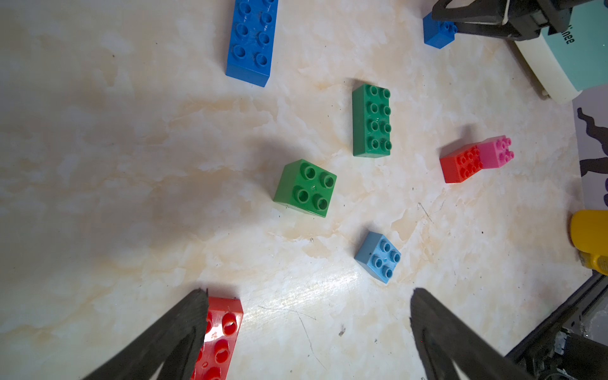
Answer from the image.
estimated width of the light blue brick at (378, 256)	3.6 cm
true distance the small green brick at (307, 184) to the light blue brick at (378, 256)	10.2 cm
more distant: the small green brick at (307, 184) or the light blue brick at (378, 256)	the light blue brick
